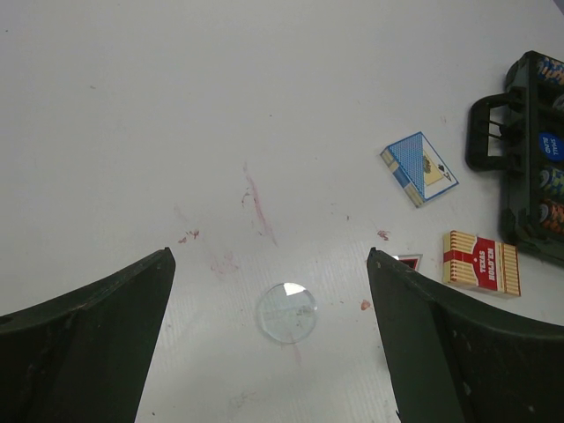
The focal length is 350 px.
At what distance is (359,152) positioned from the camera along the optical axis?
47.3cm

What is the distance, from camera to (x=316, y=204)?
1.417 feet

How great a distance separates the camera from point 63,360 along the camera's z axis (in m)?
0.076

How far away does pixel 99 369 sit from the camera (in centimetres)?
9.1

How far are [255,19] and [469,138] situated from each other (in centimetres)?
37.3

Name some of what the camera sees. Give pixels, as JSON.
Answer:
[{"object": "clear marker", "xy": [286, 312]}]

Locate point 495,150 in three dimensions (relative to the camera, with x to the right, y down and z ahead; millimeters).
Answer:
(313, -97, 506)

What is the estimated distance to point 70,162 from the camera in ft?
1.299

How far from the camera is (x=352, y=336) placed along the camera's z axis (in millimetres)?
381

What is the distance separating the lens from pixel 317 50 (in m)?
0.529

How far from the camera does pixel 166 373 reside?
1.099 feet

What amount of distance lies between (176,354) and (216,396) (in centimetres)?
5.6

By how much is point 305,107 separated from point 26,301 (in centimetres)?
39.9

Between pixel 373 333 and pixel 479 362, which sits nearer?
pixel 479 362

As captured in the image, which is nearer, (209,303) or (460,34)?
(209,303)

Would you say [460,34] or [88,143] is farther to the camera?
[460,34]

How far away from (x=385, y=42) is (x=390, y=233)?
0.334 m

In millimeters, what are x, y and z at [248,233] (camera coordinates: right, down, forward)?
(-42, 20, 403)
